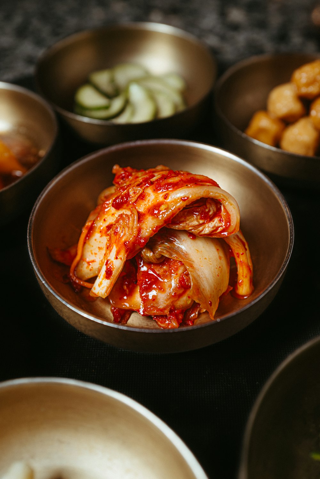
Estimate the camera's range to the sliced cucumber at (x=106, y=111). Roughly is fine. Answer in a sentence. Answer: The sliced cucumber at (x=106, y=111) has a depth from the camera of 14 in.
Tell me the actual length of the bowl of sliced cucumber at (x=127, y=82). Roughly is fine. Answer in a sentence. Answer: Lengthwise, the bowl of sliced cucumber at (x=127, y=82) comes in at around 5 in.
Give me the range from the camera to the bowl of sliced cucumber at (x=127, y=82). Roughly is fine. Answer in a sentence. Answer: The range from the camera to the bowl of sliced cucumber at (x=127, y=82) is 15 in.
